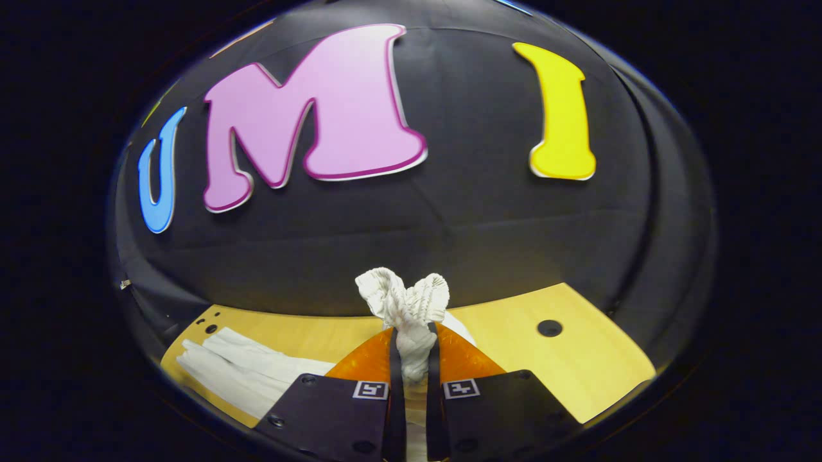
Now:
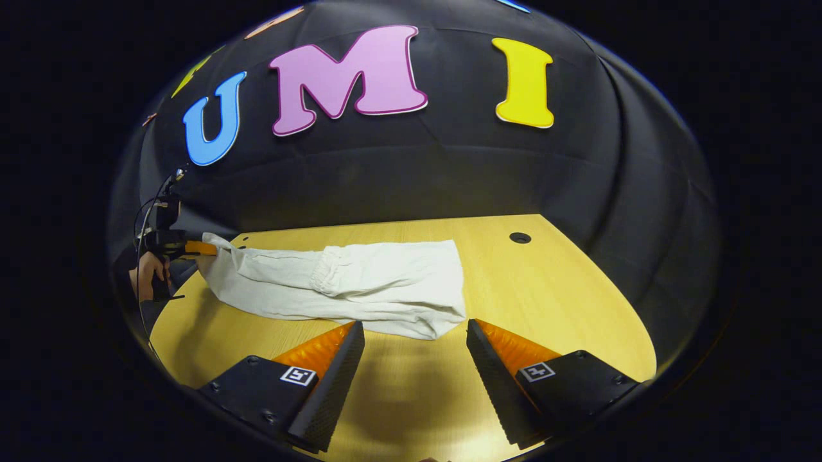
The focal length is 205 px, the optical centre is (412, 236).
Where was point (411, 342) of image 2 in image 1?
out of view
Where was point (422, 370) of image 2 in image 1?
out of view
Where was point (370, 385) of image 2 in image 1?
out of view
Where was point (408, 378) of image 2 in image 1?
out of view
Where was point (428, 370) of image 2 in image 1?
out of view
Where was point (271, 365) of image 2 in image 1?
on the gripper
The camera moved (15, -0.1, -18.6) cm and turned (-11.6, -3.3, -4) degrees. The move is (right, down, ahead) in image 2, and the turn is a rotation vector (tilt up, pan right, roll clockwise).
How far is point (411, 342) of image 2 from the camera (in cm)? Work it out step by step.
In image 1: out of view, so can't triangulate
Depth ≈ 24.7 cm
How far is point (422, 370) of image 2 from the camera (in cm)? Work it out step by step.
In image 1: out of view, so can't triangulate
Depth ≈ 20.4 cm
